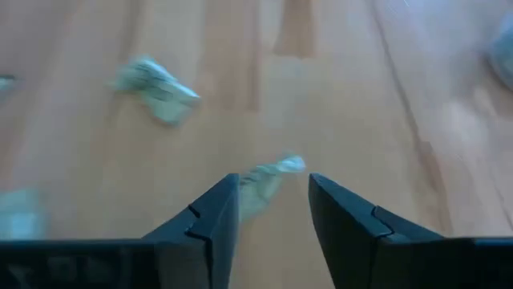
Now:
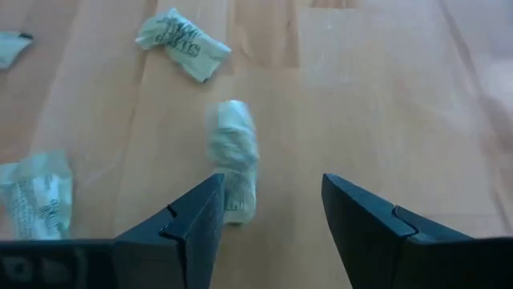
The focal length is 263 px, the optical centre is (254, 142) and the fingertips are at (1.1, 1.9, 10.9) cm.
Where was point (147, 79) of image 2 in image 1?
[121, 122]
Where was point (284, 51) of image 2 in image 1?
[247, 93]
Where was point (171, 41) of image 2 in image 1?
[143, 86]
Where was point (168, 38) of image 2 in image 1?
[140, 83]
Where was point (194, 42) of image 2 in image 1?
[164, 89]
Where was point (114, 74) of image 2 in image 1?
[88, 115]
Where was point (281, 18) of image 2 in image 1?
[246, 62]
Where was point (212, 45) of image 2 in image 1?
[180, 91]
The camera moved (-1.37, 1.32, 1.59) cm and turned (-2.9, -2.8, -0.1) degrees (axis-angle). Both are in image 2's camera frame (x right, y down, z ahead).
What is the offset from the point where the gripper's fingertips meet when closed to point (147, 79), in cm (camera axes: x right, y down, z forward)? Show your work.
Match in image 1: (121, 122)
Lens distortion: small
Without the rotation = (121, 122) rotated by (2.9, 2.8, 0.1) degrees = (136, 109)
Disparity in y = 109 - 79 = 30 px
Pixels from centre = 109 - 142 = -33 px
Depth = (focal length * move down - pixels from centre * move ahead) / disparity = (263 * 1.32 - (-33) * 1.59) / 30 = (347.16 - (-52.47)) / 30 = 399.63 / 30 = 13.3 cm
Right of the camera = (x - centre x) * depth / focal length = (147 - 254) * 13.3 / 263 = -5.4 cm
Down from the camera = (y - centre y) * depth / focal length = (79 - 142) * 13.3 / 263 = -3.2 cm
Offset = (right, down, depth) - fingertips = (-5.4, -3.2, 13.3) - (1.1, 1.9, 10.9) = (-6.5, -5.1, 2.4) cm
Is that point where the fingertips would close? no
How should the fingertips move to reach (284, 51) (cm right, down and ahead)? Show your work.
Match in image 1: (247, 93)
Lens distortion: small
Without the rotation = (247, 93) rotated by (2.9, 2.8, 0.1) degrees = (260, 79)
Disparity in y = 79 - 51 = 28 px
Pixels from centre = 79 - 142 = -63 px
Depth = (focal length * move down - pixels from centre * move ahead) / disparity = (263 * 1.32 - (-63) * 1.59) / 28 = (347.16 - (-100.17)) / 28 = 447.33 / 28 = 16.0 cm
Right of the camera = (x - centre x) * depth / focal length = (284 - 254) * 16.0 / 263 = 1.8 cm
Down from the camera = (y - centre y) * depth / focal length = (51 - 142) * 16.0 / 263 = -5.5 cm
Offset = (right, down, depth) - fingertips = (1.8, -5.5, 16.0) - (1.1, 1.9, 10.9) = (0.7, -7.4, 5.1) cm
Is that point where the fingertips would close? no
